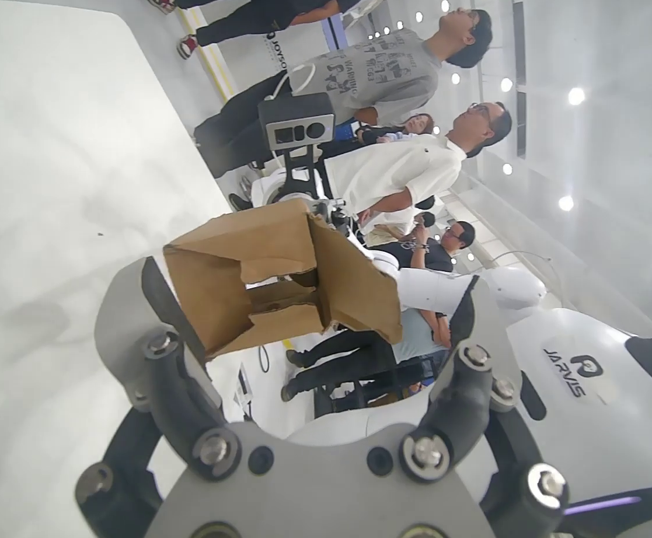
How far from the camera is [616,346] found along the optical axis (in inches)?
13.75

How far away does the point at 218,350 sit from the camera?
0.565 feet

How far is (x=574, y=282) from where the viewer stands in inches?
138.23

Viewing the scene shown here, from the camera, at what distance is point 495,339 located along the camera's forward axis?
90 mm

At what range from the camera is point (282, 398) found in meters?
1.920

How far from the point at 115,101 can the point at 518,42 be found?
4454 millimetres

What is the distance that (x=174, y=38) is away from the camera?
1.871 meters

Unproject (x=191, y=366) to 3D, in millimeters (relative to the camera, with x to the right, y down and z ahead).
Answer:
(-37, 27, 76)

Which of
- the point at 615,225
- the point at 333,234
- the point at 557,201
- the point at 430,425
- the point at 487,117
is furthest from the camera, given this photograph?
the point at 557,201

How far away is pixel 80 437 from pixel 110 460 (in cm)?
26.4

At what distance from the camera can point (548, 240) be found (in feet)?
12.343

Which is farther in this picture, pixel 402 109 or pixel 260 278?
pixel 402 109

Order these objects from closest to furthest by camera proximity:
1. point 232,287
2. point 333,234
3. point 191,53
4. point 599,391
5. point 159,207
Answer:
1. point 333,234
2. point 232,287
3. point 599,391
4. point 159,207
5. point 191,53

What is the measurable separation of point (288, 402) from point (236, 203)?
1490 millimetres

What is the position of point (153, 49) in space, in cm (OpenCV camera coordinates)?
(-104.4, -132.8, 157.2)

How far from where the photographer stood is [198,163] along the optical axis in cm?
59.0

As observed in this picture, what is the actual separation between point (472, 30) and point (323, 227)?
157.7 centimetres

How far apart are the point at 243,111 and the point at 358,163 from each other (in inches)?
26.41

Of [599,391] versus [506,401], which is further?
[599,391]

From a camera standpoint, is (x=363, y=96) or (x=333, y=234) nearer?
(x=333, y=234)

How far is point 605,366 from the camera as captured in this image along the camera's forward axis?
0.326 meters

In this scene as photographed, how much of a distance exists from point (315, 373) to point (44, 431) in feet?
6.089

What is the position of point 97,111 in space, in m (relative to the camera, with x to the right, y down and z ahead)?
(-0.314, -0.216, 0.358)
